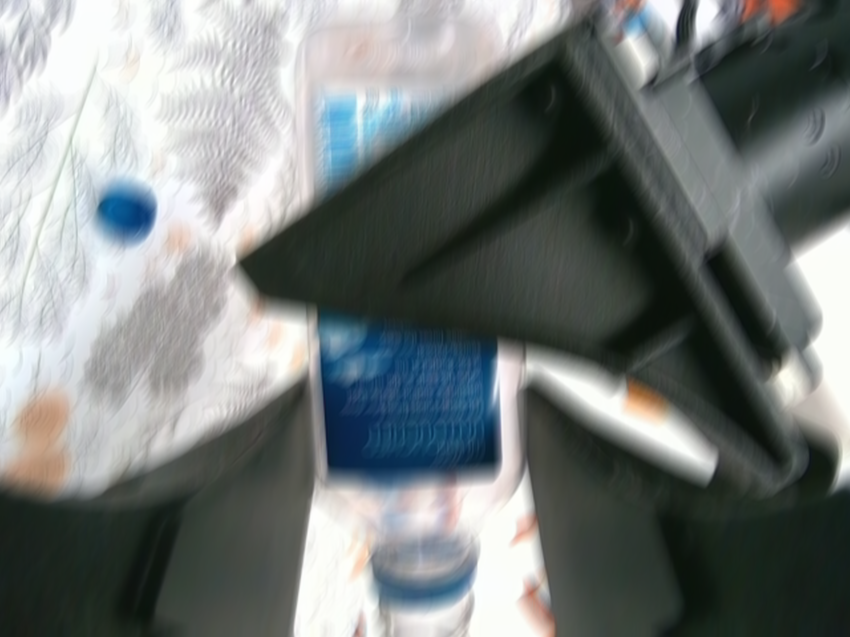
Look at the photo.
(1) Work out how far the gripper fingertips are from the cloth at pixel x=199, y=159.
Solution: about 0.293 meters
